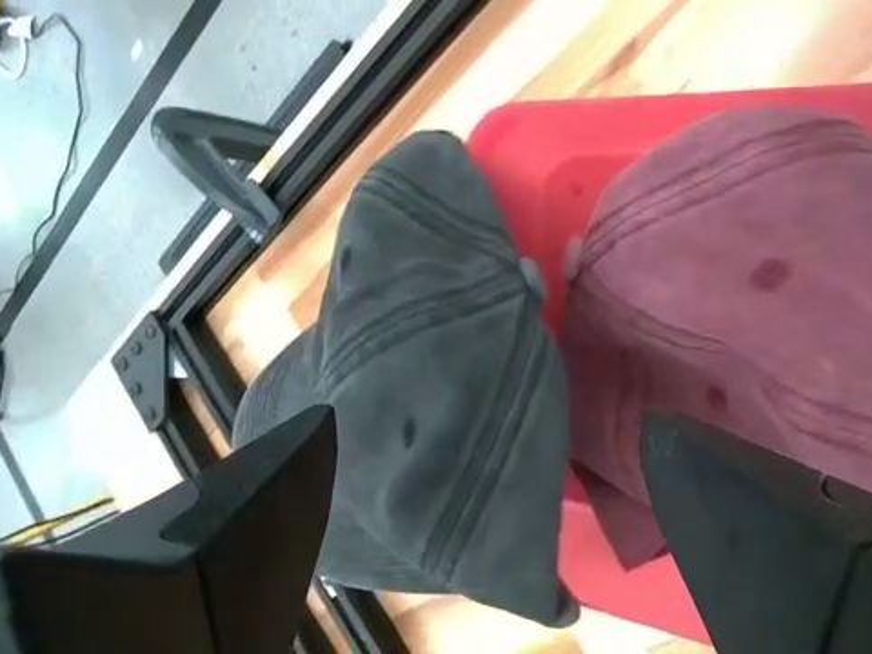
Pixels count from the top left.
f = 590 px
A hand sweeping in sideways from the left side of the frame would come level with which one first, the maroon hat at (791, 306) or the grey hat at (427, 355)? the grey hat
A box must be placed so both the maroon hat at (791, 306) and the grey hat at (427, 355) are to its right in the image. Which one should it sit just beside, the grey hat at (427, 355) or the maroon hat at (791, 306)? the grey hat
